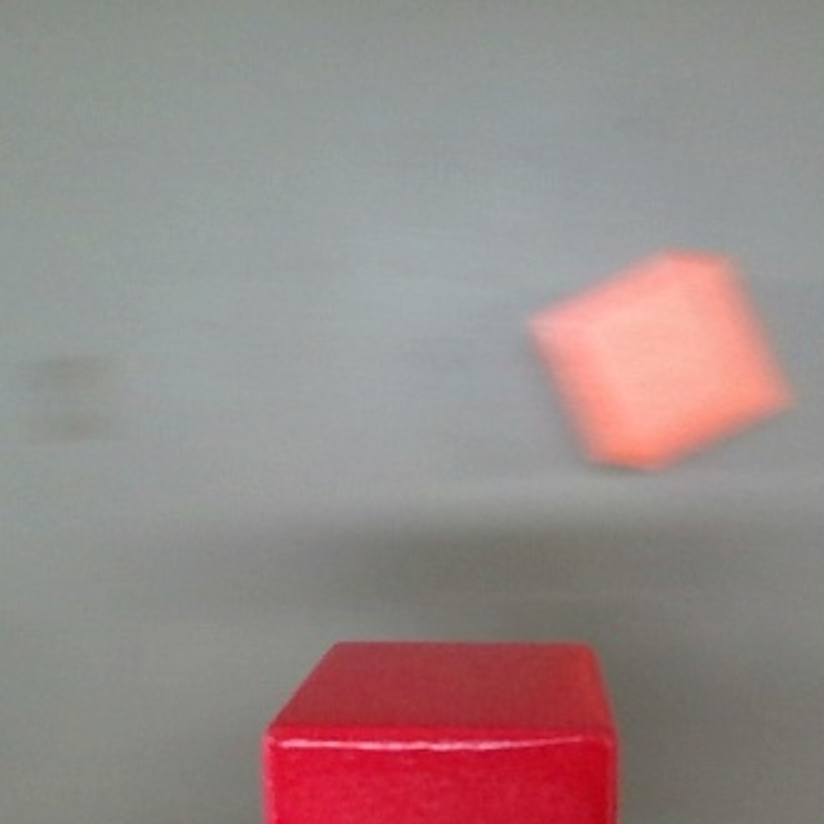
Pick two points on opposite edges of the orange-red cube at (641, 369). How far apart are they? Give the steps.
Physical span ≈ 7.2 cm
Opposite edges: (566, 406), (755, 314)
Span in the image = sqrt((755 - 566)^2 + (406 - 314)^2) = 210 px
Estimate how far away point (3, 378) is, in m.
0.33
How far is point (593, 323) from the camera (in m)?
0.29
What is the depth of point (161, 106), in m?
0.32
